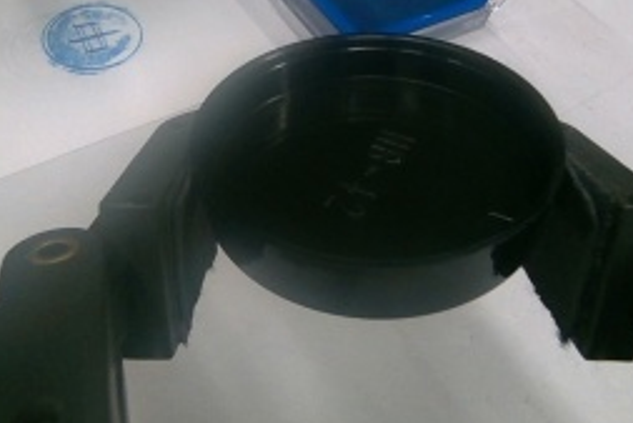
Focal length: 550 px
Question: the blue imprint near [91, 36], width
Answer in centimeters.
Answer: Approximately 3.7 cm.

